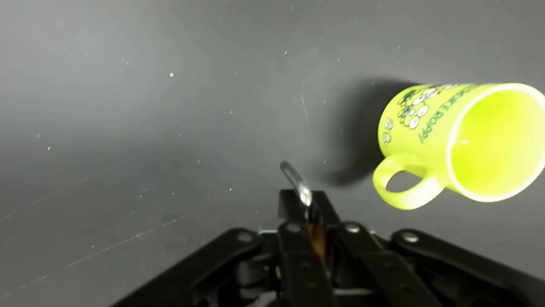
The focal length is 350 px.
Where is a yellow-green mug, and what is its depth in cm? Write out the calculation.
Pixel: (474, 161)
Edges: (458, 84), (459, 193)
Span in pixels = √((459 - 458)² + (193 - 84)²) = 109 px
Real span ≈ 8.2 cm
Depth = focal length × real span / span in pixels = 350 × 8.2 / 109 = 26.3 cm
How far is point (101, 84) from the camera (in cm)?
29.2
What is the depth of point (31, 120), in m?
0.290
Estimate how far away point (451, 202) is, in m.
0.374
